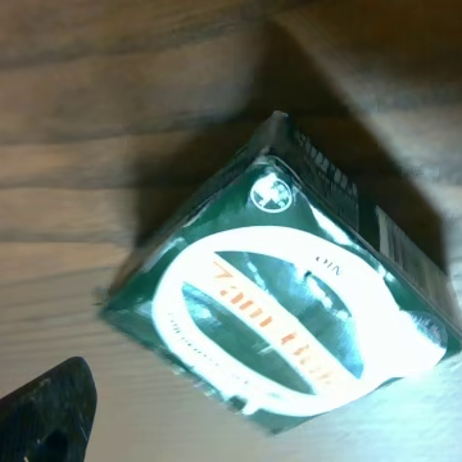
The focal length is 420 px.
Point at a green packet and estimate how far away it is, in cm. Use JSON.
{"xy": [282, 293], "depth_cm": 8.8}
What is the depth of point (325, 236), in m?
0.080
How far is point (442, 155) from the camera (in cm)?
9.4
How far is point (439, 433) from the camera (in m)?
0.146
